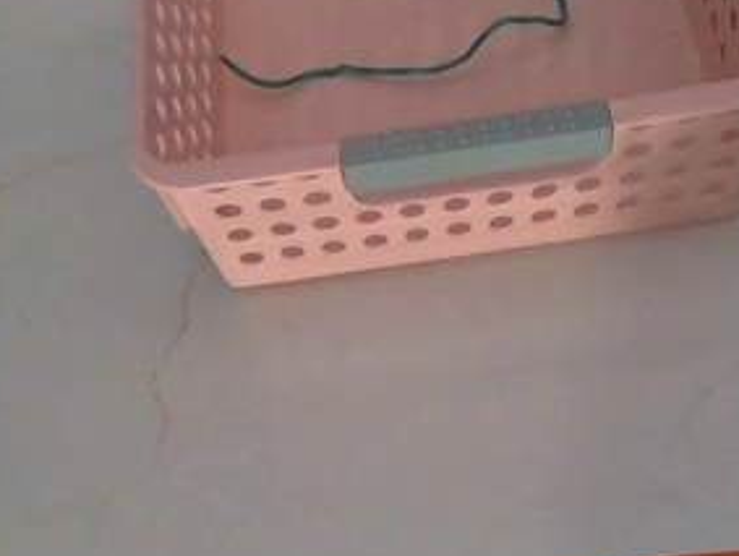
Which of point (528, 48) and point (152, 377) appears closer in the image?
point (152, 377)

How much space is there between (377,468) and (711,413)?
0.112m

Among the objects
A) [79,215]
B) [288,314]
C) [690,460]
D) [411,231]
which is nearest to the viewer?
[690,460]

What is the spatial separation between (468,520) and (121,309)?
0.156 m

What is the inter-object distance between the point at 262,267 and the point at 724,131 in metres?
0.161

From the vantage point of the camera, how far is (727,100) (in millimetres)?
298

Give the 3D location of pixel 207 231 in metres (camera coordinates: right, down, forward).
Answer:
(-0.053, -0.015, 0.345)

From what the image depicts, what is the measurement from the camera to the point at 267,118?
422 millimetres

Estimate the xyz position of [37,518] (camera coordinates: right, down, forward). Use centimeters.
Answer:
(-11.6, 8.4, 35.3)

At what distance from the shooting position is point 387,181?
31.2cm

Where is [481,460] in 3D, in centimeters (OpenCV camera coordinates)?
(3.8, 6.1, 33.8)

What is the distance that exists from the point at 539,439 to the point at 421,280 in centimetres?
7.6

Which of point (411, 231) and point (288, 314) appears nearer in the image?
point (411, 231)

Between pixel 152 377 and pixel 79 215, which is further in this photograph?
pixel 79 215

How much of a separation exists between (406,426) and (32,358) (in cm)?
14.6

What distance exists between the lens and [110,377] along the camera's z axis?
0.377 meters

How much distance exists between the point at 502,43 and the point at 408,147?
0.140 meters

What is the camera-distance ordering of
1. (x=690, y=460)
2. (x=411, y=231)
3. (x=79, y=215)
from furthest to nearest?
1. (x=79, y=215)
2. (x=411, y=231)
3. (x=690, y=460)

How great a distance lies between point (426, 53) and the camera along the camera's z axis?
0.428m

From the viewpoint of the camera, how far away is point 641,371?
34.6 centimetres

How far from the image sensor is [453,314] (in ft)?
1.210

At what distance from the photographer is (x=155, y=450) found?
0.359m

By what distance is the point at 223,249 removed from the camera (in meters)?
0.355
